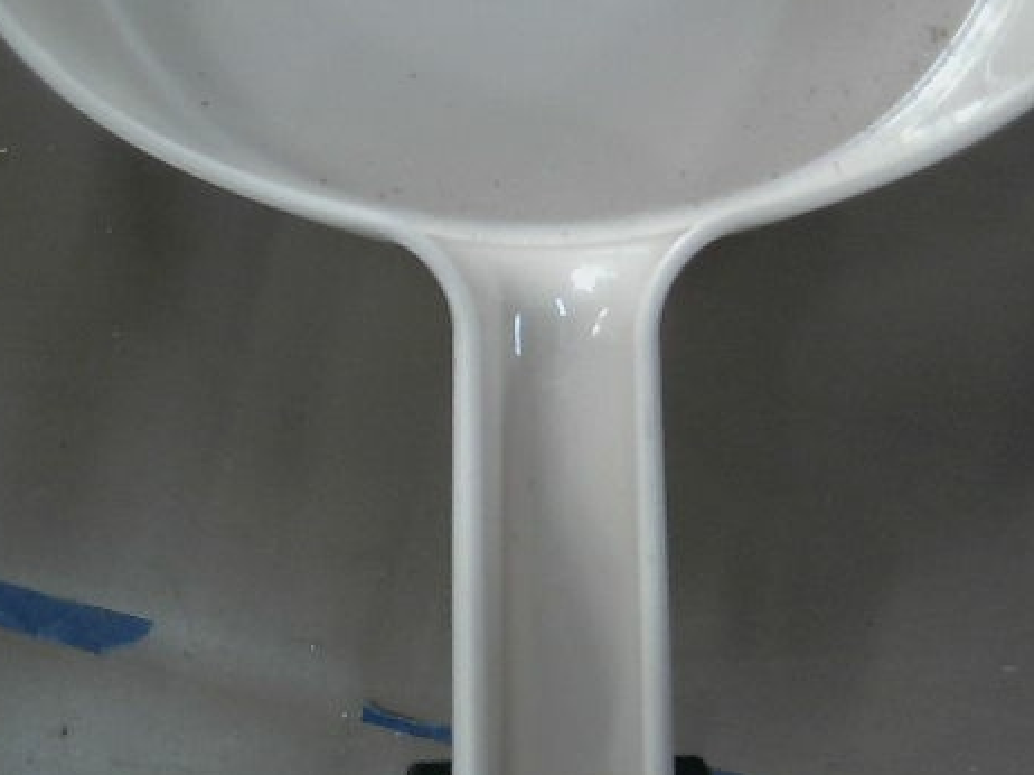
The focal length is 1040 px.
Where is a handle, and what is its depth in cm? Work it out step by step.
Position in the image: (562, 605)
Edge pixels: (455, 612), (665, 611)
Apparent size = √((665 - 455)² + (612 - 611)²) = 210 px
True size ≈ 3.0 cm
Distance from the camera = focal length × true size / apparent size = 1040 × 3.0 / 210 = 14.9 cm
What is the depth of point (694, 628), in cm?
24.0
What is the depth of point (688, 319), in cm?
24.1
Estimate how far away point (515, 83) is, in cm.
23.1
